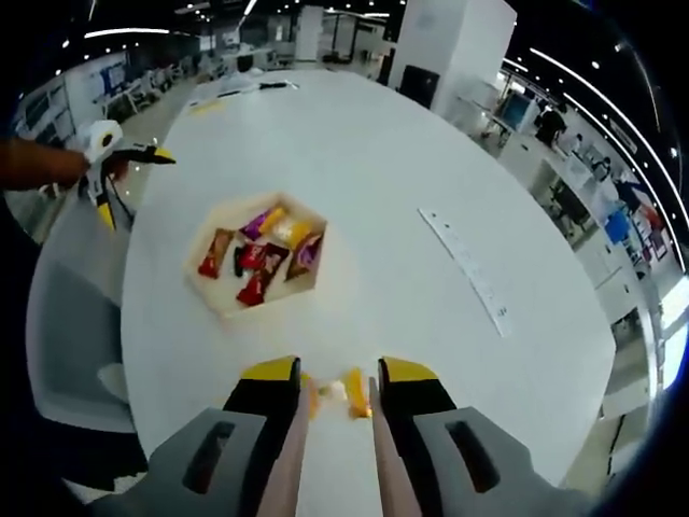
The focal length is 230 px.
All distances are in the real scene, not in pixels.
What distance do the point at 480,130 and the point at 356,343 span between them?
9.659 ft

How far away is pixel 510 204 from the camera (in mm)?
541

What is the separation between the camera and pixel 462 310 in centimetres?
32.0

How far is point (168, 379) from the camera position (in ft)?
0.664

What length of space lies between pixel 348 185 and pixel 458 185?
30.8cm

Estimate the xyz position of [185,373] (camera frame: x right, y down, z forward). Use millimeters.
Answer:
(-198, 145, 215)

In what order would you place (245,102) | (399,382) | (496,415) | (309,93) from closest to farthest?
(399,382), (496,415), (245,102), (309,93)

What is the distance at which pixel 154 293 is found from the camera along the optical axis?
26.3 centimetres

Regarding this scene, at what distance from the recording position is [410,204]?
1.458 ft

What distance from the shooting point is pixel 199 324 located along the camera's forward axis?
255mm

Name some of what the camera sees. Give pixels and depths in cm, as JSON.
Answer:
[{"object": "yellow snack", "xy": [354, 392], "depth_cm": 22.4}]

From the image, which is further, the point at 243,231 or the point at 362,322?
the point at 243,231

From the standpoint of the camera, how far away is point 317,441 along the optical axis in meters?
0.199

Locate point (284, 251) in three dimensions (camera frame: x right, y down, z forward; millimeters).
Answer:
(-79, -12, 316)

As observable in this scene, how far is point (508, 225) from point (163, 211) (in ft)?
2.650

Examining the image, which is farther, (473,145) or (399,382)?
(473,145)

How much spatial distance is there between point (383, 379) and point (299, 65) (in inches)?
257.36

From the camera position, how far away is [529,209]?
556 mm
